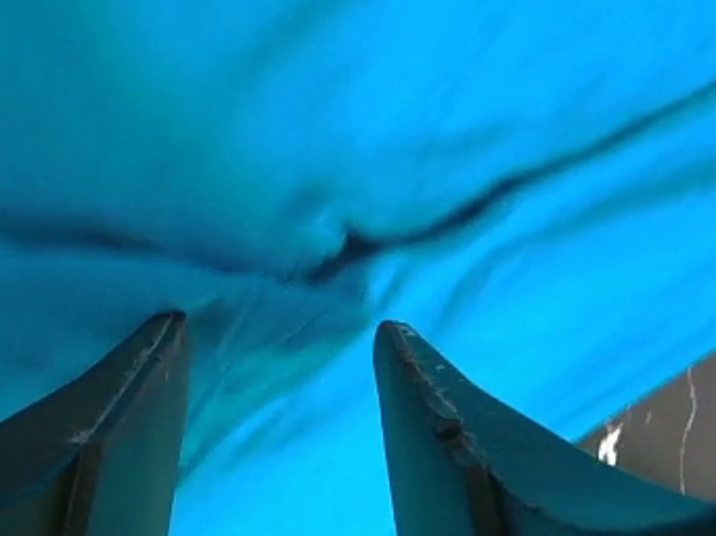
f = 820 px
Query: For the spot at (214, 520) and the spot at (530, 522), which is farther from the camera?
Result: the spot at (214, 520)
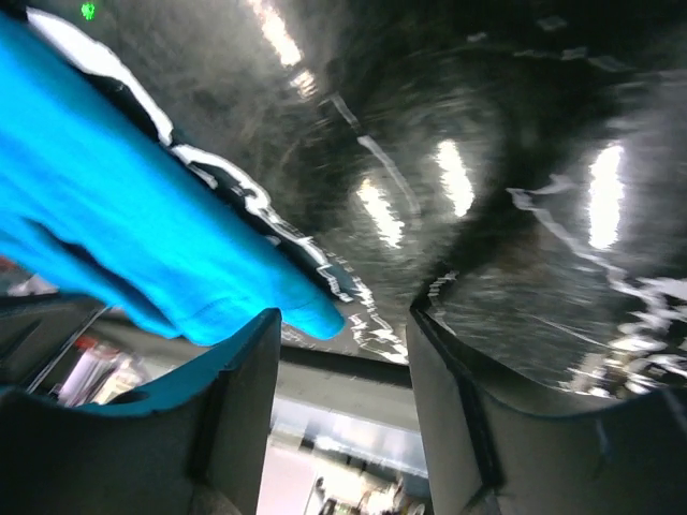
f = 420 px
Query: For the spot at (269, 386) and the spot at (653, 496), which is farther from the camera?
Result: the spot at (269, 386)
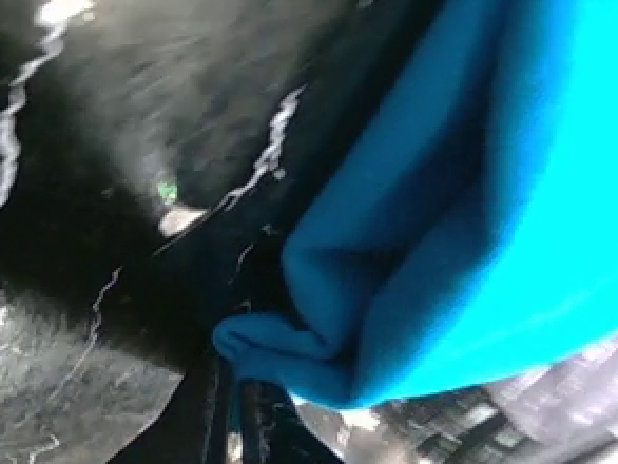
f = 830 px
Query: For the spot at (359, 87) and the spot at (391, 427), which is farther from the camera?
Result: the spot at (391, 427)
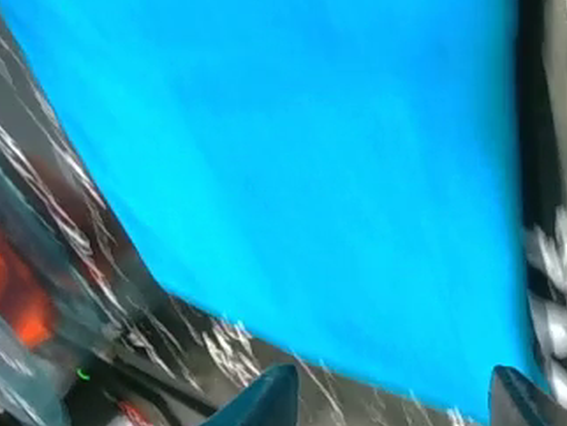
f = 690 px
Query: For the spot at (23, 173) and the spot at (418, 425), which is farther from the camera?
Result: the spot at (23, 173)
